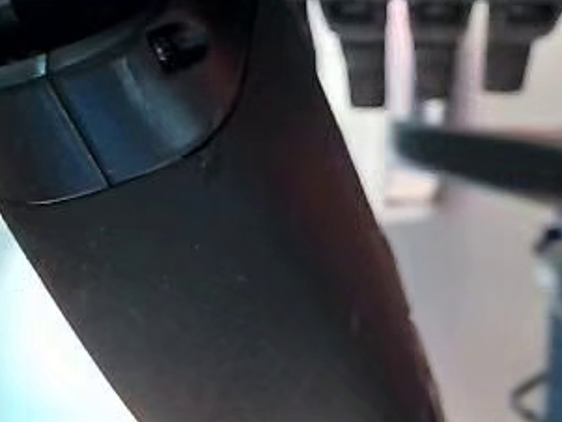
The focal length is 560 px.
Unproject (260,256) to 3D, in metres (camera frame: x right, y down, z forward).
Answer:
(-0.002, 0.005, 0.064)

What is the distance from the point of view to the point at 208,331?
6.8cm

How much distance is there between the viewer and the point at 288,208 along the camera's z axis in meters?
0.063

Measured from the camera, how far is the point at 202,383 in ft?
0.238

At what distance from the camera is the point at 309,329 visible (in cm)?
6.8

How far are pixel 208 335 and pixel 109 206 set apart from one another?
0.019 meters

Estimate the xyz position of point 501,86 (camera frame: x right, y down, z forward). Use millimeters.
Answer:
(57, -32, 138)

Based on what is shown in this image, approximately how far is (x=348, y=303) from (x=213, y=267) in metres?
0.017

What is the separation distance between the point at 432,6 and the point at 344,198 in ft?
0.220

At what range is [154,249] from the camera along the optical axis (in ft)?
0.208

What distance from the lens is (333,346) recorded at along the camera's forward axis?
0.070m

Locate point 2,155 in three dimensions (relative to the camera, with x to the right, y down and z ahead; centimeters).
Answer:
(-2.6, -0.6, 5.9)

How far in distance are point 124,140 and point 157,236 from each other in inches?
0.43

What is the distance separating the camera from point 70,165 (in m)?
0.059

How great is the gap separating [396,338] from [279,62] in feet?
0.128

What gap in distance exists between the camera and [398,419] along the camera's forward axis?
77 millimetres

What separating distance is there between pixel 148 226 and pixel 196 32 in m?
0.021

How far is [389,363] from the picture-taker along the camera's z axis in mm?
74
